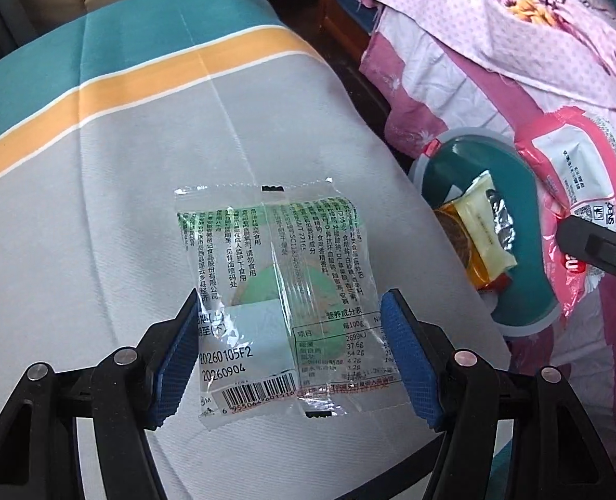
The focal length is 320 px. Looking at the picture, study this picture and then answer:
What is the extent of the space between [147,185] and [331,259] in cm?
14.2

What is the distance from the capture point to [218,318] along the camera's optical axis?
10.3 centimetres

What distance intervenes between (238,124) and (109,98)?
121 mm

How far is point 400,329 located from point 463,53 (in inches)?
17.82

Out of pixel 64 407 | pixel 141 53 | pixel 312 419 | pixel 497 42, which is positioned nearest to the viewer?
pixel 64 407

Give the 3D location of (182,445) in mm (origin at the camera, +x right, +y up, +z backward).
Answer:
(-67, -112, -144)

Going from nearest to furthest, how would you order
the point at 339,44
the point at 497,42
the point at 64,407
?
the point at 64,407 < the point at 497,42 < the point at 339,44

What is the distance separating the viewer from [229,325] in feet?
0.335

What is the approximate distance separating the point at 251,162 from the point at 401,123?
1.488ft

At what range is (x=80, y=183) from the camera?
0.597 feet

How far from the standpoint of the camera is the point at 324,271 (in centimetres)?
11.5

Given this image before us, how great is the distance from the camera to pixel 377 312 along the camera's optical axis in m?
0.116

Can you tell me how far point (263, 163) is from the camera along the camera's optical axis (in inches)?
8.06

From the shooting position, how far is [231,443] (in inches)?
5.88

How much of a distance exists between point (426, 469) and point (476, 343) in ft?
0.291

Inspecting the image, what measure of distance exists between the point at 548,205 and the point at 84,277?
0.267m

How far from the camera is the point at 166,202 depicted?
0.615 ft

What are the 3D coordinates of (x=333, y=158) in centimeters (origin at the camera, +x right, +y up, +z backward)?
(1.8, 6.3, -21.3)

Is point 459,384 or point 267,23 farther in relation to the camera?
point 267,23

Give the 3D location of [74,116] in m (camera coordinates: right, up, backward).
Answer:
(-0.196, 0.107, -0.197)

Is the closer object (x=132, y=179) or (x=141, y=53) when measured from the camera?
(x=132, y=179)

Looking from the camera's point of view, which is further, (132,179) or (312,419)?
(132,179)

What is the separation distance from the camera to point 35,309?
152 millimetres
